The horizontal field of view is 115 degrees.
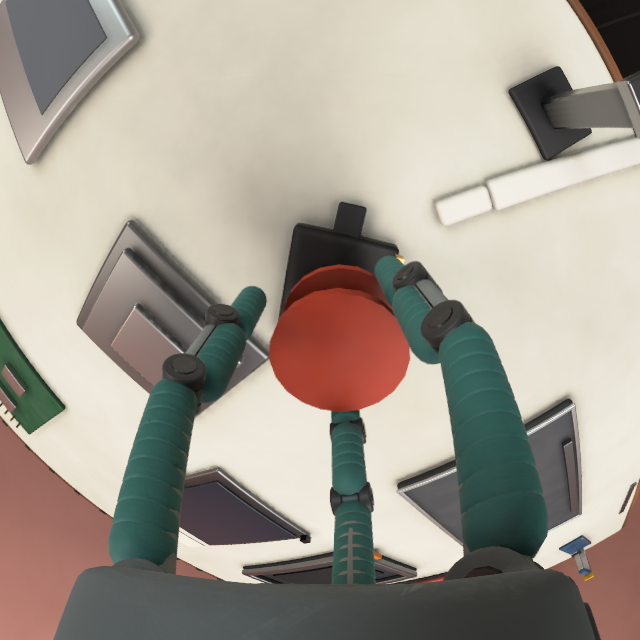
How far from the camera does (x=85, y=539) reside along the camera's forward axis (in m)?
0.86

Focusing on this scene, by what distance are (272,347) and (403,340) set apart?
0.06 m

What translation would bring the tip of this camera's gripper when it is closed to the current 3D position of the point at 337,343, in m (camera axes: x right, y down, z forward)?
(0.003, 0.006, -0.025)

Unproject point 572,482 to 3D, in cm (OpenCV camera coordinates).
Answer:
(35.3, 22.7, 30.4)

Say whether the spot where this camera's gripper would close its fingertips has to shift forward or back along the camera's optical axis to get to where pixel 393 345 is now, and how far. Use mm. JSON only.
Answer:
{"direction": "back", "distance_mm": 27}

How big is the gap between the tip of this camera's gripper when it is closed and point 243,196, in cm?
11.0

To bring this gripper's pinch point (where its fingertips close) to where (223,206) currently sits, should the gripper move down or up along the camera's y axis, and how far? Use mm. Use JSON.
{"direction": "up", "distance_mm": 84}

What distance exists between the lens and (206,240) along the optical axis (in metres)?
0.22

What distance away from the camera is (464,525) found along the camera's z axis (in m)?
0.04

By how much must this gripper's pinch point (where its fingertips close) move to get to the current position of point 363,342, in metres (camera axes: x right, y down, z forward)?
(0.015, 0.005, -0.027)

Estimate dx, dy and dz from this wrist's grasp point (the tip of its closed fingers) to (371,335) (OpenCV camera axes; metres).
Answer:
(0.018, 0.002, -0.029)

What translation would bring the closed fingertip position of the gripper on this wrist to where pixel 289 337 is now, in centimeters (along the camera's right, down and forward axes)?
(-1.8, 0.3, -2.5)

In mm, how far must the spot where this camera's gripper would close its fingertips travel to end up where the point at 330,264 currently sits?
55

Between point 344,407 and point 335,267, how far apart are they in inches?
2.84

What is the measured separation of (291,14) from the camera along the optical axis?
0.14m

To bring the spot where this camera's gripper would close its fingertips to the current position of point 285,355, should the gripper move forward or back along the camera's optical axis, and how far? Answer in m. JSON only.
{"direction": "back", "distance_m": 0.020}

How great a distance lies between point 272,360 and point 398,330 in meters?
0.06

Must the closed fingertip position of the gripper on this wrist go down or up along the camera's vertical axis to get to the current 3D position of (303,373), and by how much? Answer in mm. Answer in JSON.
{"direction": "down", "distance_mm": 21}

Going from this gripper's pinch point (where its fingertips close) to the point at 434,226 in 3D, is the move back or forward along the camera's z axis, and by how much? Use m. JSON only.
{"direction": "forward", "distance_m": 0.032}

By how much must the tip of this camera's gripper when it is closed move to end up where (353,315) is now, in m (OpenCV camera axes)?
(0.010, -0.007, -0.032)
